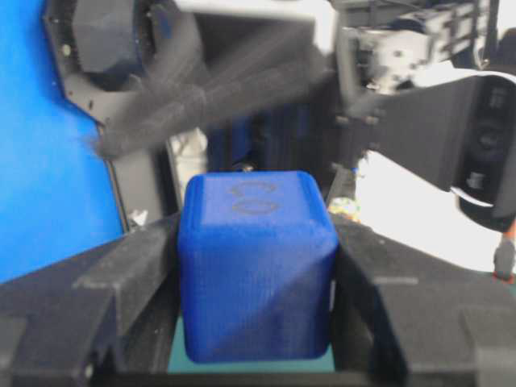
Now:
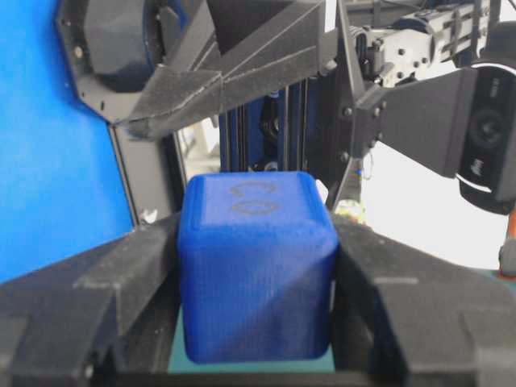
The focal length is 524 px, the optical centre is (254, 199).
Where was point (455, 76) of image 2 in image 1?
[456, 83]
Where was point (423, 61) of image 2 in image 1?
[420, 63]
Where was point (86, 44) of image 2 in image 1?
[74, 42]
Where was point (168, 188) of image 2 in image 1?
[158, 188]
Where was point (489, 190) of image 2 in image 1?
[488, 205]
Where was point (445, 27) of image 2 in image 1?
[444, 27]
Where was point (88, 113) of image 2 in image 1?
[76, 112]
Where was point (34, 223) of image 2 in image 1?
[20, 226]
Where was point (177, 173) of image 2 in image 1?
[168, 174]
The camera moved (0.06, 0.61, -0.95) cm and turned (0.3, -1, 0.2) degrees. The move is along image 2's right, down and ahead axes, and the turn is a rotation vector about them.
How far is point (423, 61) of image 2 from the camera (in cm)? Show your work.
Match in image 1: (420, 63)
Lens distortion: small
With the camera's turn undone = (420, 63) rotated by (-0.3, 1, -0.2) degrees = (429, 65)
Shift in x = 429 − 423 = 6 px, too small to triangulate
Estimated depth ≈ 38.0 cm
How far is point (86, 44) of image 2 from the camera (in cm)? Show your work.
Match in image 1: (74, 42)
Lens distortion: small
With the camera's turn undone = (74, 42) rotated by (-0.3, 1, -0.2) degrees = (84, 46)
Shift in x = 84 − 86 = -2 px, too small to triangulate
Estimated depth ≈ 57.4 cm
